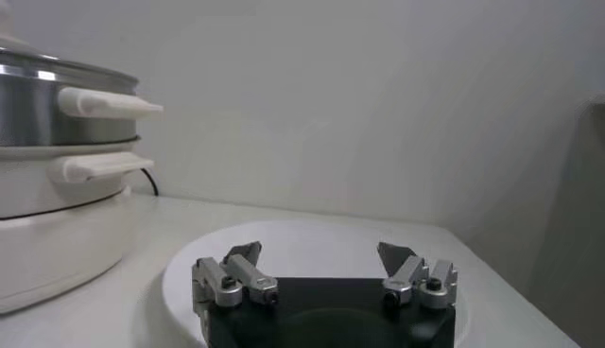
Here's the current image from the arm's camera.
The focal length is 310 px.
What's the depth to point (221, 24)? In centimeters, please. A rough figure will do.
60 cm.
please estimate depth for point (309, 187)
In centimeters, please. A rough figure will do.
64 cm.
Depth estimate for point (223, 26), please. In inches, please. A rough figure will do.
24 in.
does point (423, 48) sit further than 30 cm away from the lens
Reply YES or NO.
YES.
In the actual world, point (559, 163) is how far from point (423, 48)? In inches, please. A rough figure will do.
14 in.
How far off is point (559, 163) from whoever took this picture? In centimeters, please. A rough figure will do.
60 cm.
